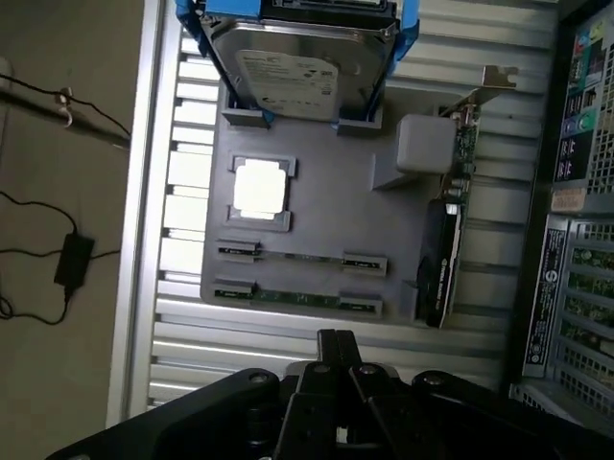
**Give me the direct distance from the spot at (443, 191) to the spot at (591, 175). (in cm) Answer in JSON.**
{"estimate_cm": 10.8}

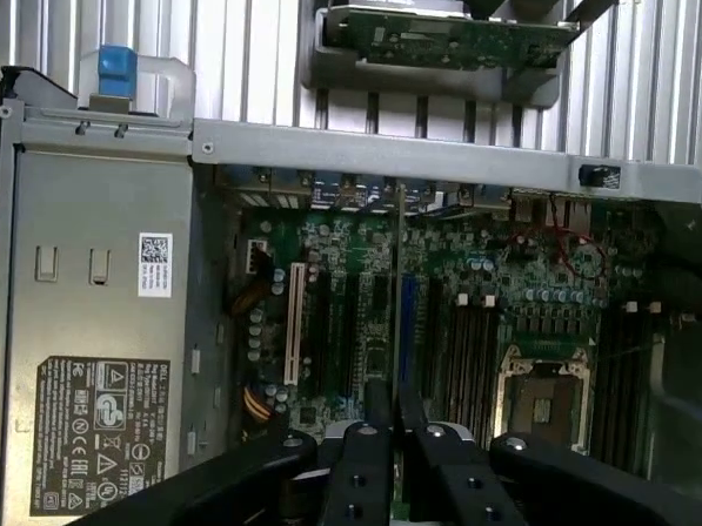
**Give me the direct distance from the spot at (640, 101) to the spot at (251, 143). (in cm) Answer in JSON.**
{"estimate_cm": 36.1}

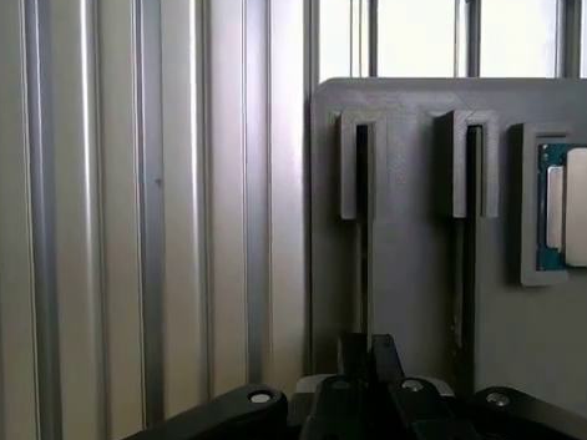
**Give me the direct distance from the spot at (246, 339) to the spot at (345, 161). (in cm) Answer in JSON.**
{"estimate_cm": 8.1}

